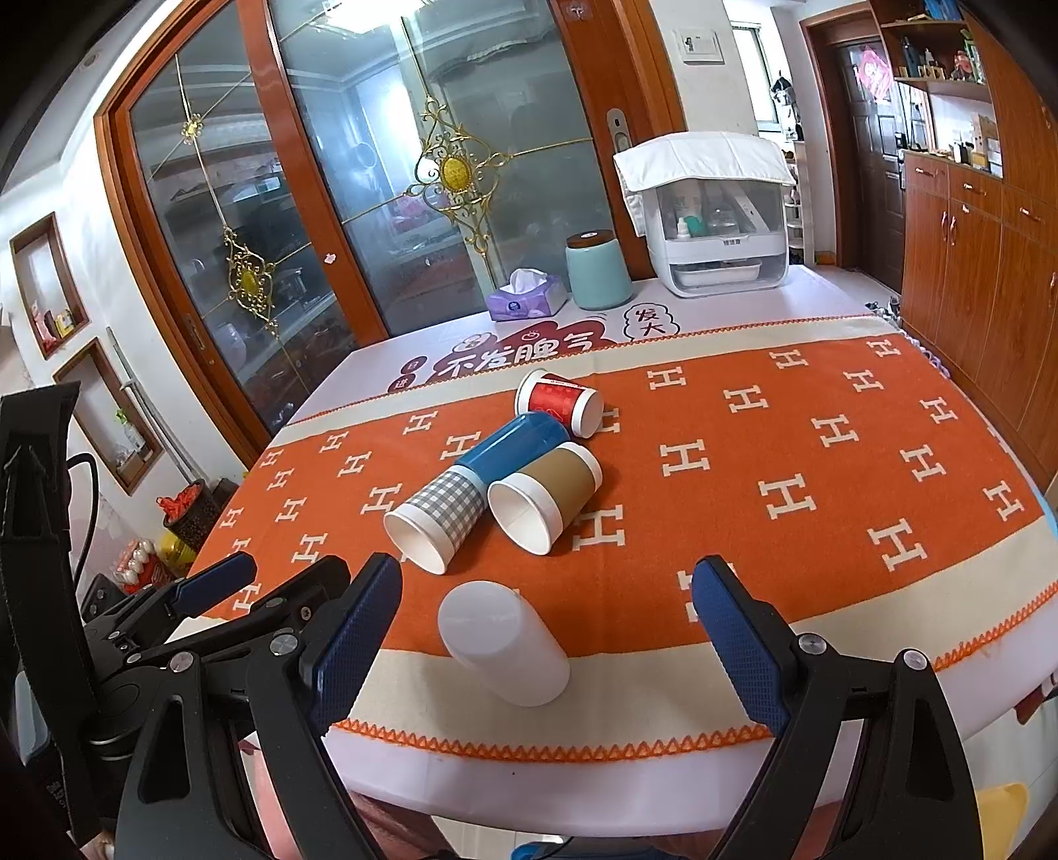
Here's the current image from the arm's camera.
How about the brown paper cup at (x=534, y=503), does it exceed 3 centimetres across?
yes
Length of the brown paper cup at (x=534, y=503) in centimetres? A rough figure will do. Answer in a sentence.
Based on the photo, the length of the brown paper cup at (x=534, y=503) is estimated at 11 centimetres.
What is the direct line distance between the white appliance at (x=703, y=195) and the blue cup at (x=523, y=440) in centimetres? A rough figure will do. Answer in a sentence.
Measured in 3D, the distance from the white appliance at (x=703, y=195) to the blue cup at (x=523, y=440) is 57 centimetres.
